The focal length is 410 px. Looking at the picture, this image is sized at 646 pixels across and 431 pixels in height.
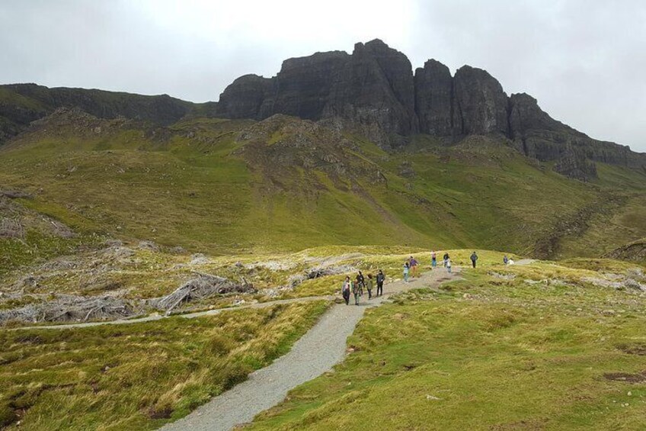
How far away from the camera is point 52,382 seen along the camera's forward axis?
22688 millimetres

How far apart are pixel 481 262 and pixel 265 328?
186 ft

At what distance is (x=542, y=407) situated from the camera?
44.9 feet

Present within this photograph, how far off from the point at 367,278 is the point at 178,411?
29.2 meters

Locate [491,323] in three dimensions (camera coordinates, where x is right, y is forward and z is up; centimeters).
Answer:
(1297, 3170, -832)

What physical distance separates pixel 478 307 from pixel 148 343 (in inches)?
1067

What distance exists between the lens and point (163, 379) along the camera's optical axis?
24.2 meters

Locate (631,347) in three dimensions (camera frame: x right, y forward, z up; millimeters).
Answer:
(15604, 20828, -6657)

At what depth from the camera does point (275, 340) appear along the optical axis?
102 ft

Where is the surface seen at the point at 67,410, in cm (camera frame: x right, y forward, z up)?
(-1251, 2019, -951)

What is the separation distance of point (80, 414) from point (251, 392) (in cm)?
830

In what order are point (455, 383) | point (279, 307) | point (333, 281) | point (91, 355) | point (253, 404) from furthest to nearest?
point (333, 281), point (279, 307), point (91, 355), point (253, 404), point (455, 383)

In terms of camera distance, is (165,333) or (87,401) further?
(165,333)

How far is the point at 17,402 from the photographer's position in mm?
20453

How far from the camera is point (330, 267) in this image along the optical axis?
76188 mm

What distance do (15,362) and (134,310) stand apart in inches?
776

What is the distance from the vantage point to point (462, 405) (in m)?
14.5

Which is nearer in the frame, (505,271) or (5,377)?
(5,377)

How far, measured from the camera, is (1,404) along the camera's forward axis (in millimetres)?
20016

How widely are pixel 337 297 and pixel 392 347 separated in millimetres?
18847

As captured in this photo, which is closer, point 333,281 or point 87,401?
point 87,401

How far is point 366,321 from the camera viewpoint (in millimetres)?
34969

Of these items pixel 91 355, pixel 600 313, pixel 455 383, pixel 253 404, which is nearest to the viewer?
pixel 455 383
